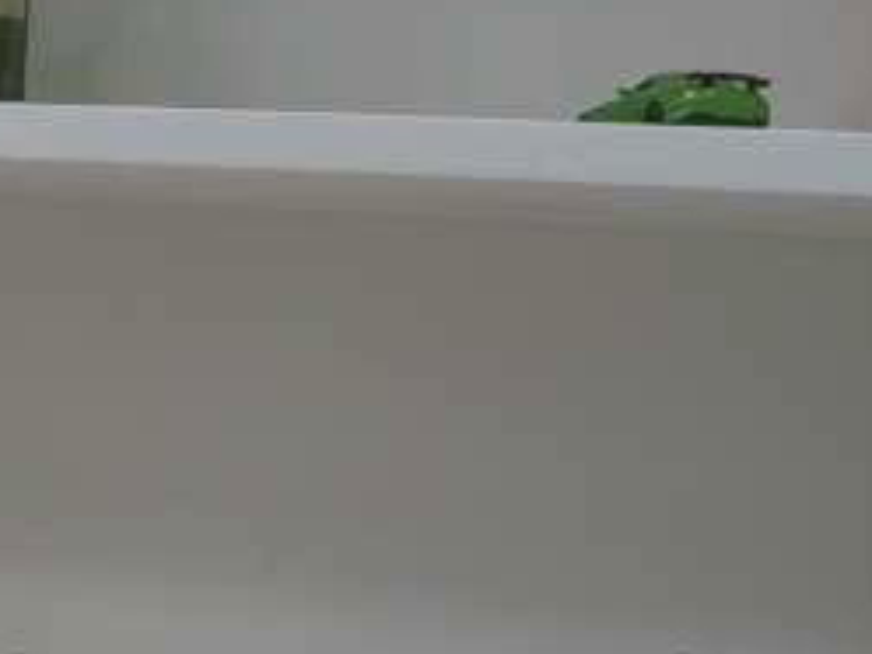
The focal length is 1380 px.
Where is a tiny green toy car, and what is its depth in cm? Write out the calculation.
Location: (684, 103)
Endpoints: (611, 101), (768, 101)
Apparent span = 768 - 611 = 157 px
Physical span ≈ 5.0 cm
Depth = focal length · physical span / apparent span = 1380 · 5.0 / 157 = 43.9 cm
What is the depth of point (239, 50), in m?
0.665
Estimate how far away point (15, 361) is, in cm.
69.7
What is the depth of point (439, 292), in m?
0.648
